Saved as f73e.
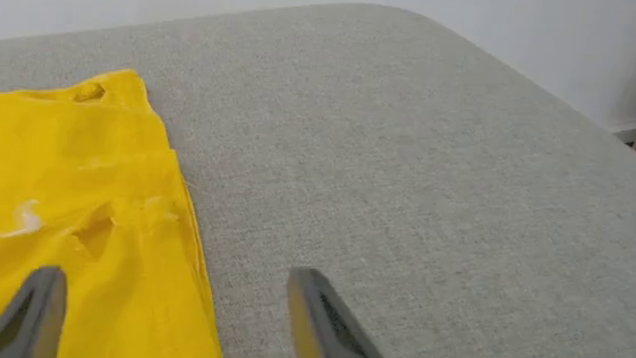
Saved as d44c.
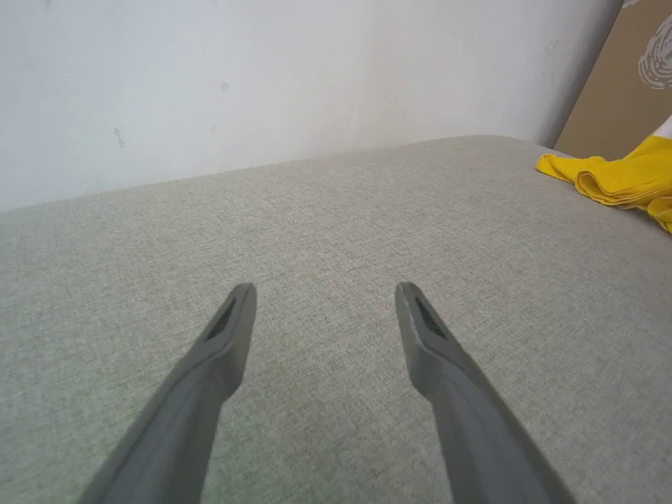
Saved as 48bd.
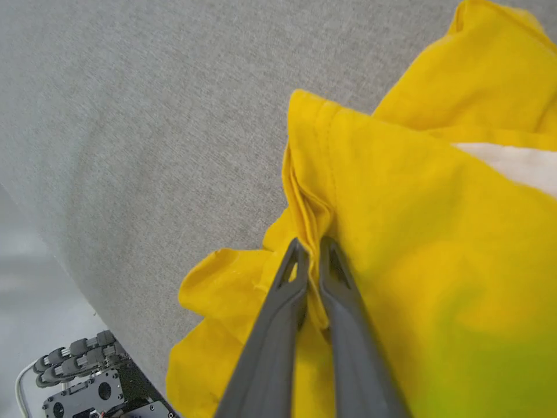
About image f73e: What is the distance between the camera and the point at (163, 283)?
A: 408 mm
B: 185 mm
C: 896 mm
B
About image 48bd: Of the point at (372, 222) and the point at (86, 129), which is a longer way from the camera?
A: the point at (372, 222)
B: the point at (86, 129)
B
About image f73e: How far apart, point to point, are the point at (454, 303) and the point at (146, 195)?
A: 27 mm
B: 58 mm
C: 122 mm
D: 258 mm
C
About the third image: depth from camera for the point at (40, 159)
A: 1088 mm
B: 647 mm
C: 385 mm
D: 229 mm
D
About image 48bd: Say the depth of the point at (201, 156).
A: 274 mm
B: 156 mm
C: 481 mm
B
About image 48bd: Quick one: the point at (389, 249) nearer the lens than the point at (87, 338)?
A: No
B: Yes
B
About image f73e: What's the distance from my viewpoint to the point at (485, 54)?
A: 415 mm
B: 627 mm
A
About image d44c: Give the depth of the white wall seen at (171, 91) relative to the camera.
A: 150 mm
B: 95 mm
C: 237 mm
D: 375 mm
D
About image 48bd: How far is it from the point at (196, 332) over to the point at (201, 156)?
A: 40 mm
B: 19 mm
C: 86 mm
C
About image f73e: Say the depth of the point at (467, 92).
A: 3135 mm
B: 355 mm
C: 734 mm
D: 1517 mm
B
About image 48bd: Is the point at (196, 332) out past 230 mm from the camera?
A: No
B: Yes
A
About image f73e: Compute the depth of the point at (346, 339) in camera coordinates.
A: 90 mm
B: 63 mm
A
